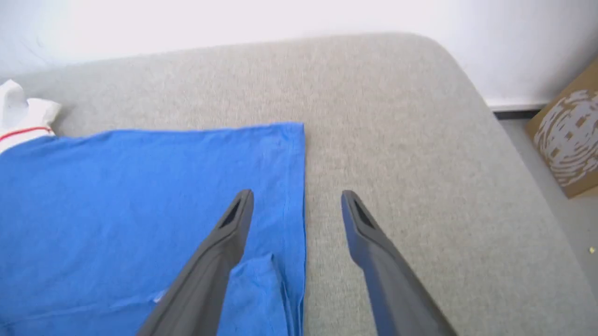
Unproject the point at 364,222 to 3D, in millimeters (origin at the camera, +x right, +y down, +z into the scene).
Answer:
(26, 22, 88)

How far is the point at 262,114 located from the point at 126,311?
218 millimetres

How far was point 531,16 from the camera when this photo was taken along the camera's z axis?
0.44 metres

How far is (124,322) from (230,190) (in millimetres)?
129

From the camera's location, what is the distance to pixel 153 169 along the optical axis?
0.23 metres

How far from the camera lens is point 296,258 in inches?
7.22

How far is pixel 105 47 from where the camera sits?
48.7 centimetres

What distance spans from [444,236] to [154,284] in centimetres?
24.2

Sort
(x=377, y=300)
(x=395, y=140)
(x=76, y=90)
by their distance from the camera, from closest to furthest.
(x=377, y=300) → (x=395, y=140) → (x=76, y=90)

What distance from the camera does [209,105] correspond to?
0.925 ft

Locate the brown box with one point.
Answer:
(567, 136)

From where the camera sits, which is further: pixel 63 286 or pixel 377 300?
pixel 63 286

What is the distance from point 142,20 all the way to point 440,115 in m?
0.56

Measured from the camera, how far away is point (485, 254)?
0.19 m

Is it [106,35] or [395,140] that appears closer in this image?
[395,140]

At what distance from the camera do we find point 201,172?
8.95 inches

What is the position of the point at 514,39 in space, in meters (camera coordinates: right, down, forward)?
(0.481, -0.282, 0.484)

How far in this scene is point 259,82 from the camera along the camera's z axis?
0.30 metres
